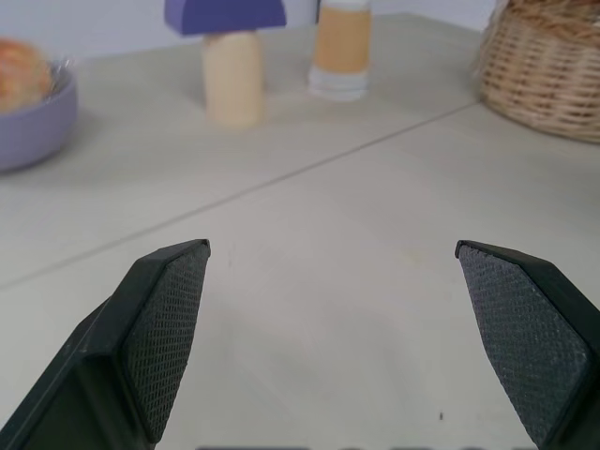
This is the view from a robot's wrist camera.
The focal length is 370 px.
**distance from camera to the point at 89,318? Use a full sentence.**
The distance between the lens and the point at 89,318 is 6.5 centimetres.

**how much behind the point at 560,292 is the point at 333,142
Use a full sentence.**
The point at 333,142 is more remote from the camera than the point at 560,292 by 28.1 centimetres.

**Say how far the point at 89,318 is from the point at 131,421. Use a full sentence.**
Measured point to point, the point at 89,318 and the point at 131,421 are 2.0 centimetres apart.

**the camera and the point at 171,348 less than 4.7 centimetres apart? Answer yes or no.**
No.

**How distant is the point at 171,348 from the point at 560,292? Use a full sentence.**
The actual distance between the point at 560,292 and the point at 171,348 is close to 7.6 centimetres.

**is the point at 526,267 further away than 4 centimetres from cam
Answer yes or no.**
Yes.

